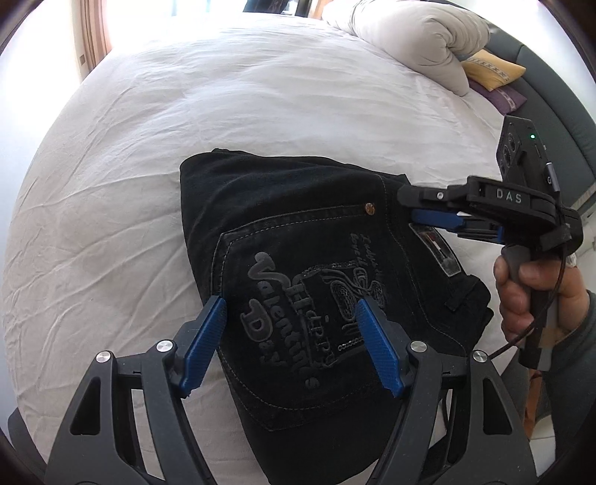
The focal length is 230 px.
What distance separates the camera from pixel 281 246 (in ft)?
0.474

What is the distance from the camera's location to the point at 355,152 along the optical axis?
0.861 feet

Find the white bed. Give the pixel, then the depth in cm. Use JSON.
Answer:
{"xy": [223, 97], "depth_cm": 27.1}

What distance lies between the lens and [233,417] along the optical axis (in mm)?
116

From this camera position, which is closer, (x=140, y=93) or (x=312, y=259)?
(x=312, y=259)

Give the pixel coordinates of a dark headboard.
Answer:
(551, 86)

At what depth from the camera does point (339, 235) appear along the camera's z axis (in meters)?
0.161

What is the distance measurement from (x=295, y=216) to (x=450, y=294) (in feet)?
0.524

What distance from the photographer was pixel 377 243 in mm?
172

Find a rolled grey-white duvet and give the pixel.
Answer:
(414, 33)

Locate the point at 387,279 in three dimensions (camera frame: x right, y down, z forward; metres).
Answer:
(0.071, 0.029, 0.162)

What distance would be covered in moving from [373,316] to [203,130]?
247mm

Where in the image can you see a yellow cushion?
(491, 73)

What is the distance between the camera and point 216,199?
160mm

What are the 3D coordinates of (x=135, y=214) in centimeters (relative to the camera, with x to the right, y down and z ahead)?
(-13.5, -2.3, 16.5)

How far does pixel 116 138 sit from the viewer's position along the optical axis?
0.199 m

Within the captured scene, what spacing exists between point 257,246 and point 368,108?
0.349m

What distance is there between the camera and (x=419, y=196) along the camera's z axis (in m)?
0.169

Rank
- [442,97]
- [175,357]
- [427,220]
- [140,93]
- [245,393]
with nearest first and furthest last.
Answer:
[175,357] < [245,393] < [427,220] < [140,93] < [442,97]

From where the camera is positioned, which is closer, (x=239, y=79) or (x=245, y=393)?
(x=245, y=393)

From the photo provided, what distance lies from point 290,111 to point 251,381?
0.305m
